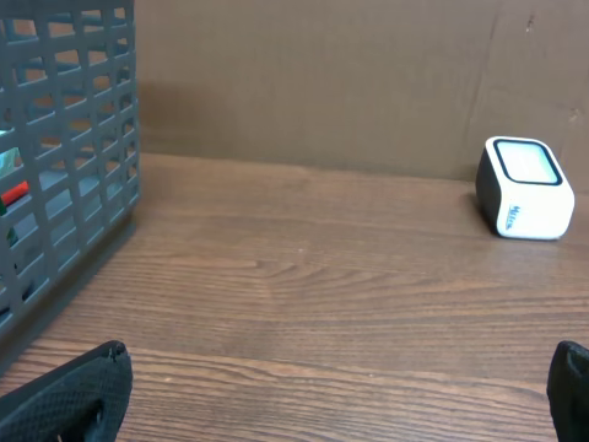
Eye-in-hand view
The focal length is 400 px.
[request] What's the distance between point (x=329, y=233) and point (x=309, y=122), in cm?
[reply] 21.5
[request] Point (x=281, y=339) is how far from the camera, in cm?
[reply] 32.4
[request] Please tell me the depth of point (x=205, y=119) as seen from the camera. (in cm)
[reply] 62.5
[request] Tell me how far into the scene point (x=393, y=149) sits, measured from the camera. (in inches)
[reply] 23.6
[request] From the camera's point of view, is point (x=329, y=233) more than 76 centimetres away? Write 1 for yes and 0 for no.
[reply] 0
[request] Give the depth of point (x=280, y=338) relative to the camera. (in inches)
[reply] 12.8
